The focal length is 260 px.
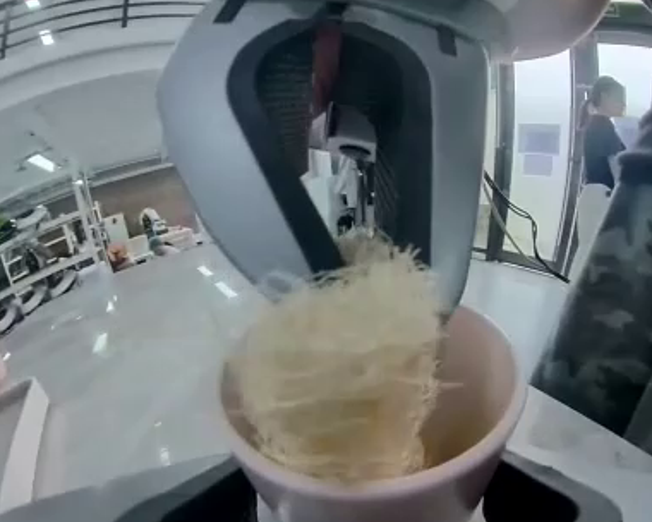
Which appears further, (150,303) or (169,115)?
(150,303)

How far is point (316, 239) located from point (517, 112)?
314.2cm

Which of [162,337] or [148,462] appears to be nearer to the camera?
[148,462]

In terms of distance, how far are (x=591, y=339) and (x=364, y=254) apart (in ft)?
0.891

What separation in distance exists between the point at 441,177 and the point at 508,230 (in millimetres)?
3085

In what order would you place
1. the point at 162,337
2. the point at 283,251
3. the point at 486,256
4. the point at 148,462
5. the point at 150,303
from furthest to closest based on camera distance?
the point at 486,256 > the point at 150,303 > the point at 162,337 > the point at 148,462 > the point at 283,251

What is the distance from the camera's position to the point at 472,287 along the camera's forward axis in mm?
1925

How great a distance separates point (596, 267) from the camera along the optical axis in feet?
0.567

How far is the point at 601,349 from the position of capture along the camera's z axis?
15.3 cm

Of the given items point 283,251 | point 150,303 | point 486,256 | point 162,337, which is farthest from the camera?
point 486,256

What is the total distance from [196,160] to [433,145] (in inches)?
2.64

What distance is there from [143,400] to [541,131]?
307.6 centimetres

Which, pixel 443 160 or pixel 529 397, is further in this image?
pixel 529 397

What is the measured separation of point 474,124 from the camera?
0.078 m

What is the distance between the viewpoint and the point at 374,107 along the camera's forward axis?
4.30 inches

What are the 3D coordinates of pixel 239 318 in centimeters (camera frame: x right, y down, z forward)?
(-10.4, 6.5, 30.2)

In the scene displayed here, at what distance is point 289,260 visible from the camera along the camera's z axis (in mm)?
66

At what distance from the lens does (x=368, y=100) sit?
111 millimetres

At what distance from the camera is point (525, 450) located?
9.0 cm

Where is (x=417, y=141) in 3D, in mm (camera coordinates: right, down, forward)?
(26, -37, 75)

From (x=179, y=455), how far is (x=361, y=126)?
0.707 feet

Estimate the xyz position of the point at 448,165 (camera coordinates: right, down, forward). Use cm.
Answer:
(3.6, -3.1, 7.5)

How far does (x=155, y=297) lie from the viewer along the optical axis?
1.414 feet
